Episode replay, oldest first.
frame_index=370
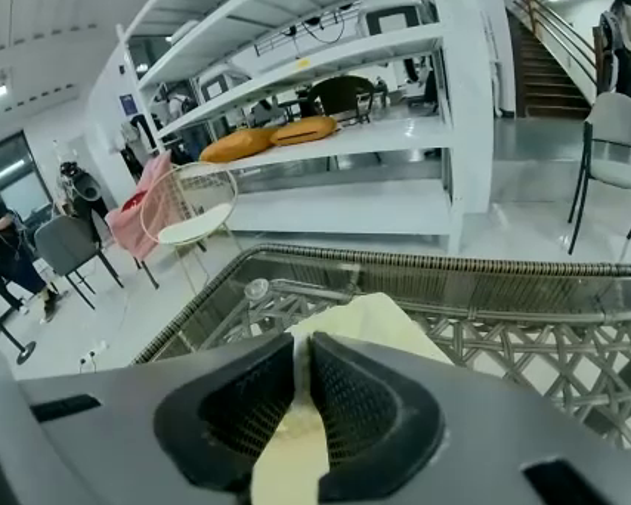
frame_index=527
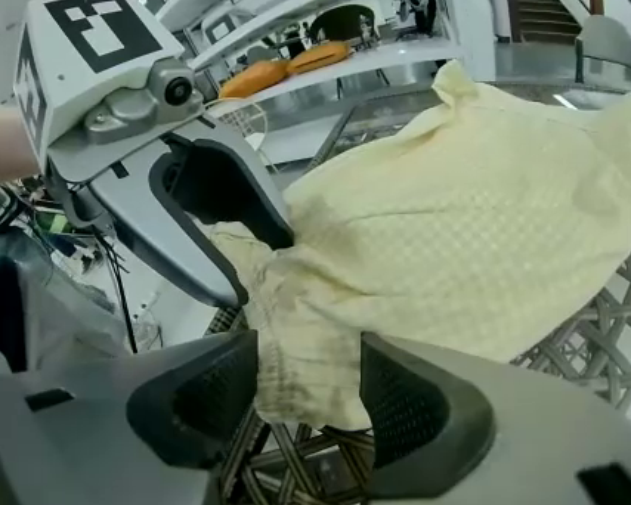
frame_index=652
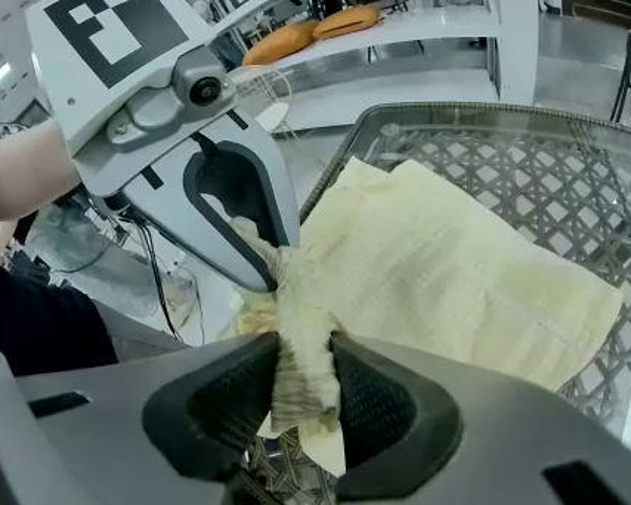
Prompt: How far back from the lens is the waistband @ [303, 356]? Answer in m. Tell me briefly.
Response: Estimated at 0.106m.

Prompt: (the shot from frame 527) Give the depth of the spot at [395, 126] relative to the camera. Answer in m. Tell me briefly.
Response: About 0.285m.

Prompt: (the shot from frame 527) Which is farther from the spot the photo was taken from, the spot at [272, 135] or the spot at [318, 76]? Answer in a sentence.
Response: My answer is the spot at [272, 135].

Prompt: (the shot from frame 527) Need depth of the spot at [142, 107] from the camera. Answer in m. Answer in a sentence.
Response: That's 0.083m.

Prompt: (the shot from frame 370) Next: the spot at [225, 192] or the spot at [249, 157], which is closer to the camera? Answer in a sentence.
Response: The spot at [249, 157] is in front.

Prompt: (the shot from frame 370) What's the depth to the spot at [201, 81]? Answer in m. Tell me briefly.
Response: Looks like 1.145m.

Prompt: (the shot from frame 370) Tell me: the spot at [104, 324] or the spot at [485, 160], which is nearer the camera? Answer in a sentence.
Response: It looks like the spot at [485, 160] is nearer.

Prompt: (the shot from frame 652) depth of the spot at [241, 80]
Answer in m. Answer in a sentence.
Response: The spot at [241, 80] sits about 1.183m away.

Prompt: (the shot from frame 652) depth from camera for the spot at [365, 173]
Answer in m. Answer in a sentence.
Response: It's about 0.255m away.

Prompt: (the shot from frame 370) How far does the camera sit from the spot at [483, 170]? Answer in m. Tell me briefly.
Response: Roughly 1.094m from the viewpoint.

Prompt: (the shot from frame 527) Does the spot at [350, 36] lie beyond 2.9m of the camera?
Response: no

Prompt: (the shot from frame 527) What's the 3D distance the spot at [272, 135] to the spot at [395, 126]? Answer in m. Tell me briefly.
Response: Straight line: 1.898m.

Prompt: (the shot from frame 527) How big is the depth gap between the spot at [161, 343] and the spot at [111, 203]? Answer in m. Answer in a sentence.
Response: The spot at [161, 343] is farther by 0.951m.

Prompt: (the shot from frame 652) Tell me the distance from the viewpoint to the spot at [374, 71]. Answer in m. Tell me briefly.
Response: Somewhere near 1.372m.

